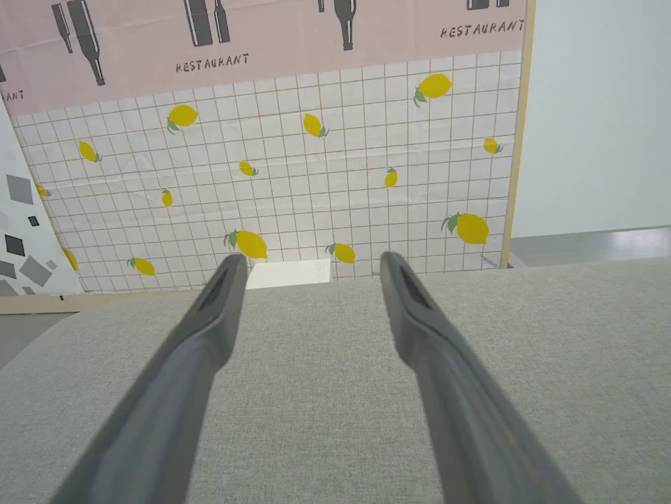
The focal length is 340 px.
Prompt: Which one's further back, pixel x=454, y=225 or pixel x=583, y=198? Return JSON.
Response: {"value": "pixel x=583, y=198"}

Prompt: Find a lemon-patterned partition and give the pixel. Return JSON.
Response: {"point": [289, 174]}

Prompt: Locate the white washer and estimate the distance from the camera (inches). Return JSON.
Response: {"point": null, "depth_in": null}

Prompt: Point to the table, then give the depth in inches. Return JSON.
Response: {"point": [309, 393], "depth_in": 10}

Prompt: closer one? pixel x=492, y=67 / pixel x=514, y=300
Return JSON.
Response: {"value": "pixel x=514, y=300"}

